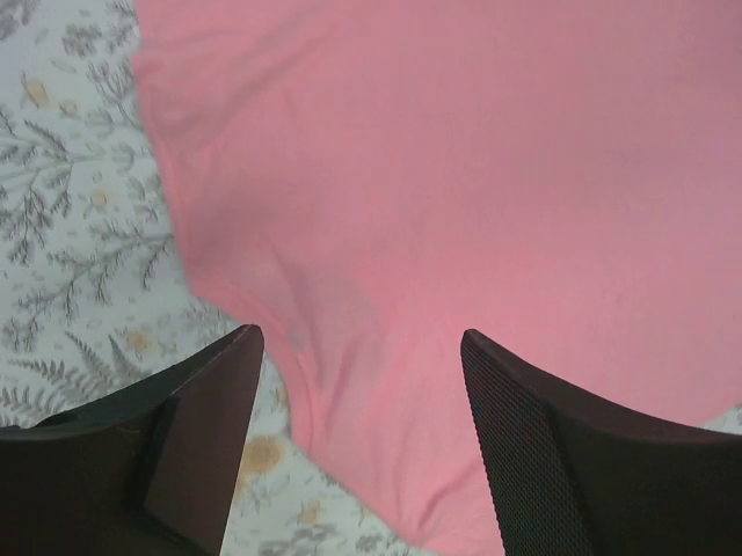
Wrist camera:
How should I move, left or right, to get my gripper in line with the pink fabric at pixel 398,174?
right
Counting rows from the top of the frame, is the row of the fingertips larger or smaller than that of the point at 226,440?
smaller
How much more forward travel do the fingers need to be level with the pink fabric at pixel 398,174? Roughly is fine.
roughly 0.16 metres
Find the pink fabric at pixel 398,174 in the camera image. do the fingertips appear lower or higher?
lower
